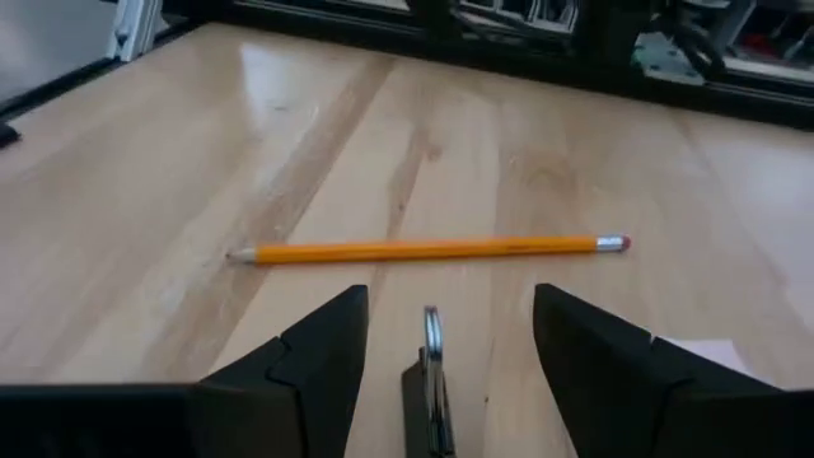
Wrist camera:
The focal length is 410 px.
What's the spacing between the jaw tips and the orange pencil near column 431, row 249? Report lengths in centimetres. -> approximately 7.8 cm
